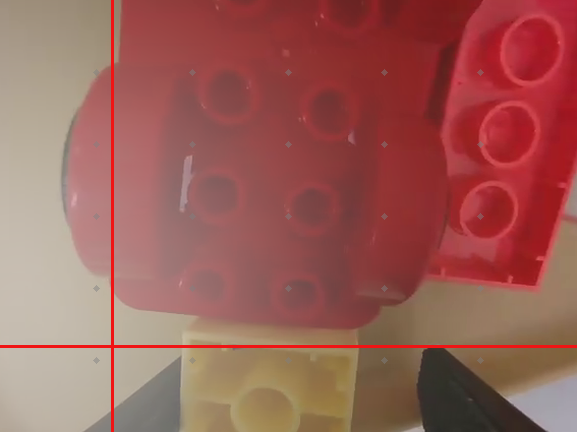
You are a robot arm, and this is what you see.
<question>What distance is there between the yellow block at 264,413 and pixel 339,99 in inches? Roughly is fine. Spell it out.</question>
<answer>Two inches</answer>
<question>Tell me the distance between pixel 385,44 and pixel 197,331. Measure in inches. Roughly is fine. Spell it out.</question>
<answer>Two inches</answer>
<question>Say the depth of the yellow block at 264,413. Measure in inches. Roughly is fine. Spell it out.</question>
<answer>Three inches</answer>
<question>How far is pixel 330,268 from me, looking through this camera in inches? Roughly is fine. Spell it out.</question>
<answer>Three inches</answer>
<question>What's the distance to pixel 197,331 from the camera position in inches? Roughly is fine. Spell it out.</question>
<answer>Three inches</answer>
